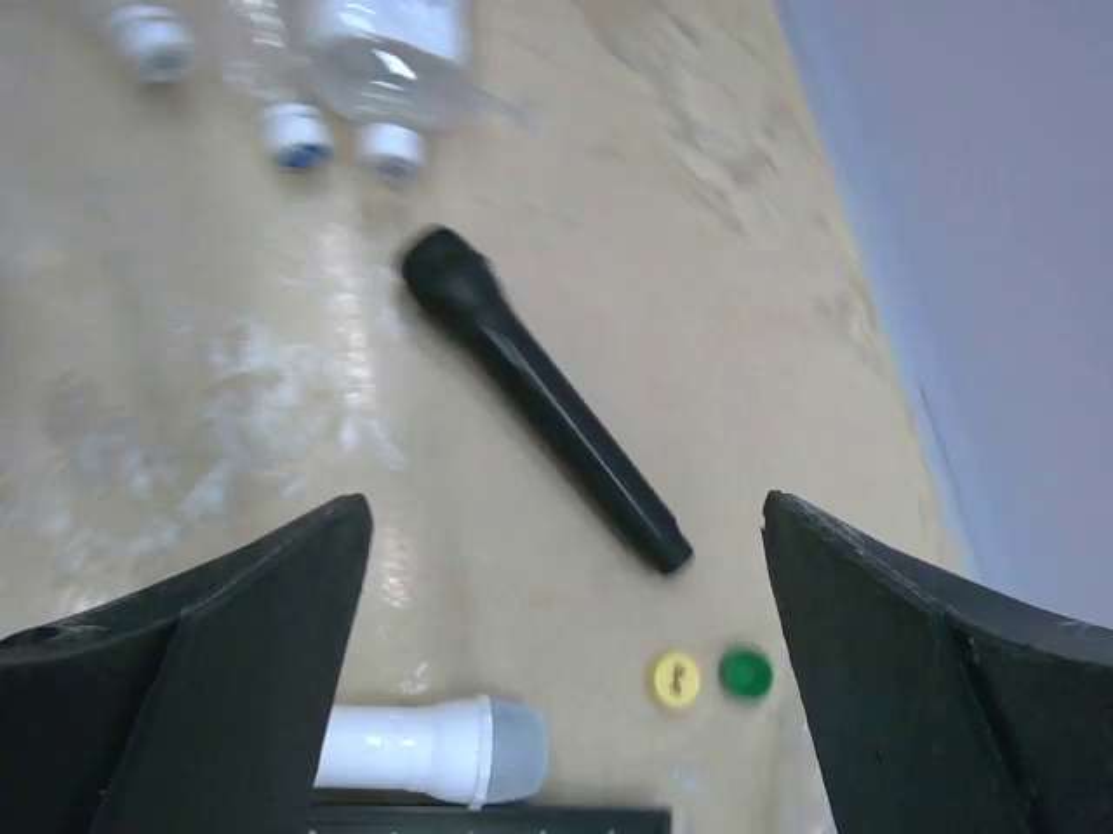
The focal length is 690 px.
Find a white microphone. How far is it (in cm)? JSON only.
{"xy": [477, 751], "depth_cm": 30.5}
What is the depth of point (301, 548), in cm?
11.3
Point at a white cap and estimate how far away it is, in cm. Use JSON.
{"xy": [392, 148], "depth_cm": 35.8}
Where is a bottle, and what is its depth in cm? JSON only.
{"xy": [261, 61], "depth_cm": 38.4}
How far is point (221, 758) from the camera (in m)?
0.087
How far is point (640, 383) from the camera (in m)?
0.431
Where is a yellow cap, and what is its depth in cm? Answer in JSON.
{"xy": [673, 673], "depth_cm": 38.3}
